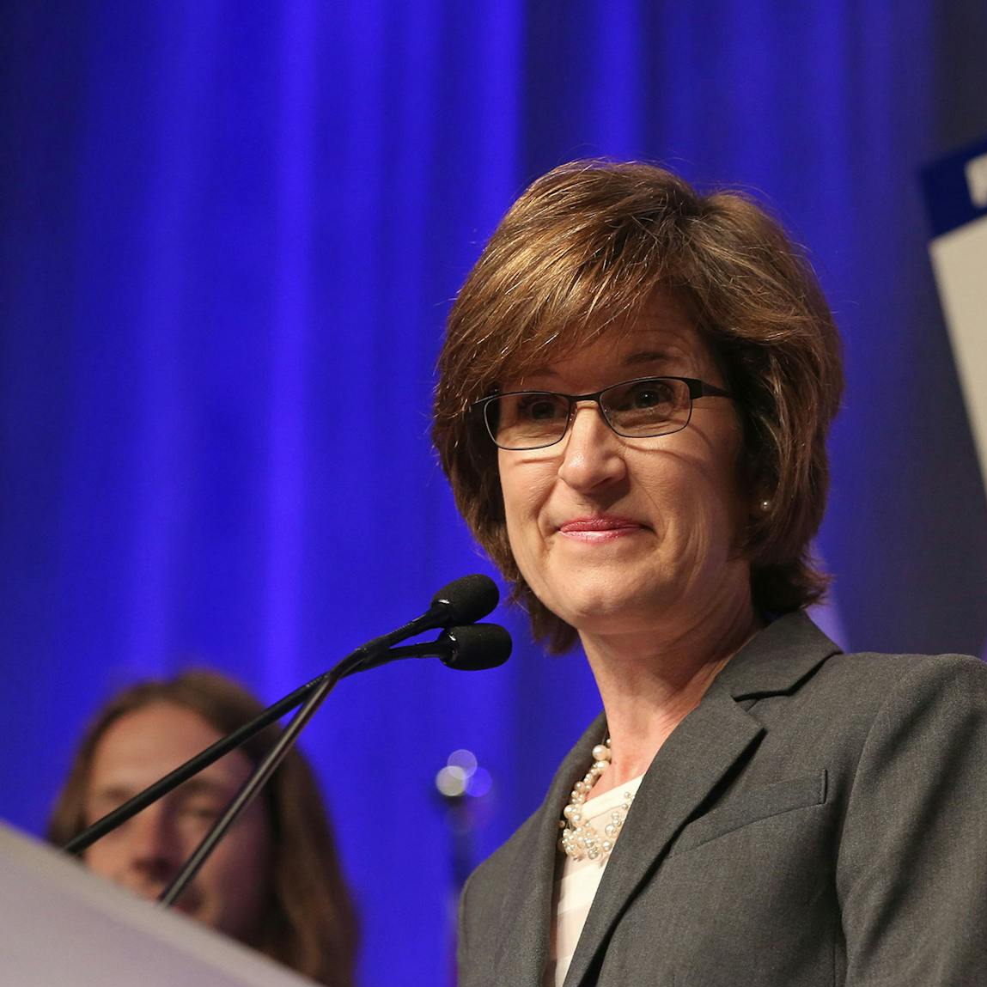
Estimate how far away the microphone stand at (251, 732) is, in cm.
268.7
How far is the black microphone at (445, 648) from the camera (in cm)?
297.1
